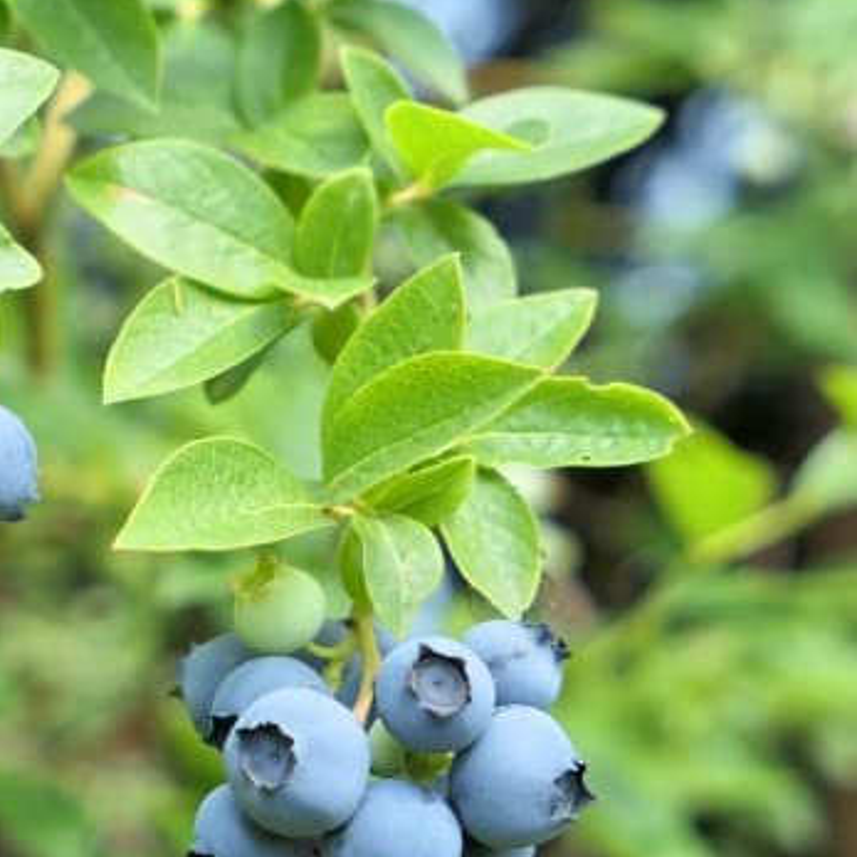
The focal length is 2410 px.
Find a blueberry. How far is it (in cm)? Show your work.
Position in the image: (297, 761)
Opposite edges: (270, 695), (324, 831)
Span in the image = √((324 − 270)² + (831 − 695)²) = 146 px
Physical span ≈ 1.5 cm
Depth = focal length × physical span ÷ span in the image = 2410 × 1.5 ÷ 146 = 24.8 cm
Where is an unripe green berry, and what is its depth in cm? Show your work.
Position in the image: (277, 608)
Opposite edges: (243, 640), (314, 579)
Span in the image = √((314 − 243)² + (640 − 579)²) = 94 px
Physical span ≈ 1.0 cm
Depth = focal length × physical span ÷ span in the image = 2410 × 1.0 ÷ 94 = 25.6 cm
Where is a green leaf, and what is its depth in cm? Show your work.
Position in the image: (191, 211)
Opposite edges: (77, 164), (290, 258)
Span in the image = √((290 − 77)² + (258 − 164)²) = 233 px
Physical span ≈ 2.7 cm
Depth = focal length × physical span ÷ span in the image = 2410 × 2.7 ÷ 233 = 27.9 cm
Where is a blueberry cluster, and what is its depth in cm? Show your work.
Position in the image: (366, 813)
Opposite edges: (188, 853), (554, 719)
Span in the image = √((554 − 188)² + (853 − 719)²) = 390 px
Physical span ≈ 4.0 cm
Depth = focal length × physical span ÷ span in the image = 2410 × 4.0 ÷ 390 = 24.7 cm
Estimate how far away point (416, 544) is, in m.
0.257
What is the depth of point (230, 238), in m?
0.283
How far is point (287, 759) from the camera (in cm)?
24.1
